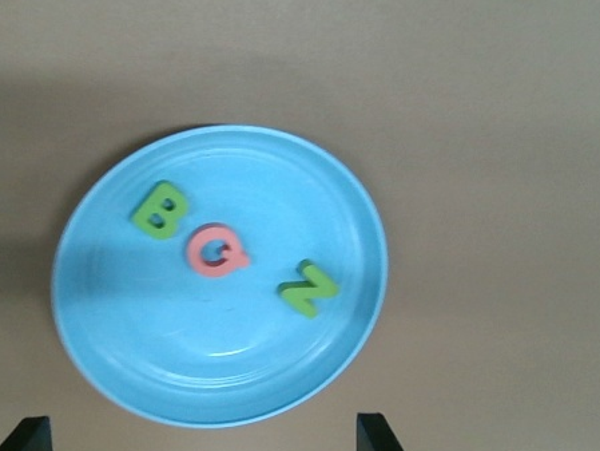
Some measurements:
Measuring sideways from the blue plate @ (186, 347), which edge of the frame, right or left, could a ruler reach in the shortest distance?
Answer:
left
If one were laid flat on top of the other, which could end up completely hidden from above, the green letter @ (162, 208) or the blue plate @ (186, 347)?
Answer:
the green letter
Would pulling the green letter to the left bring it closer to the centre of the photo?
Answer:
no
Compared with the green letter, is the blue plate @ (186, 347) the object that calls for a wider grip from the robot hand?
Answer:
yes
